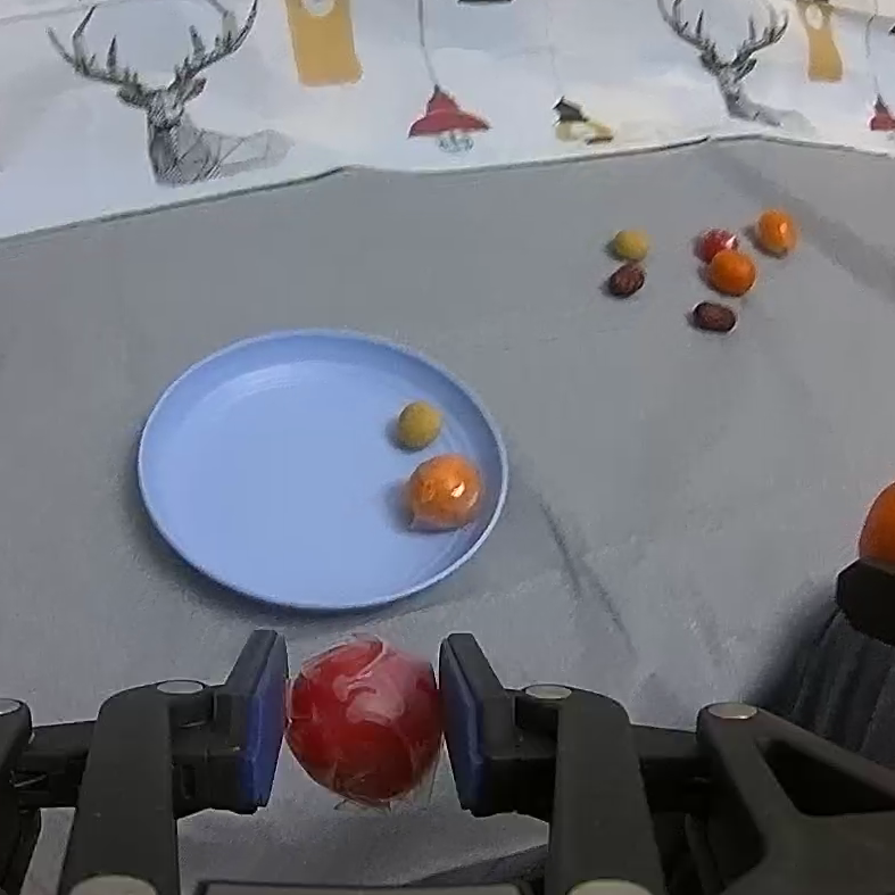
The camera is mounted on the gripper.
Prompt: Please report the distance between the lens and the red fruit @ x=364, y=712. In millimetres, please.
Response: 130 millimetres

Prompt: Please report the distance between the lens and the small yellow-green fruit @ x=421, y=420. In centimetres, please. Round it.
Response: 49 centimetres

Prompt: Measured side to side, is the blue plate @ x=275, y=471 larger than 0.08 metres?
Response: yep

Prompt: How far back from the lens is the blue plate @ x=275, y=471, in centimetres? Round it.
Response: 47 centimetres

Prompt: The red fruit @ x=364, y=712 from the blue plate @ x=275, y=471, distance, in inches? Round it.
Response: 14 inches

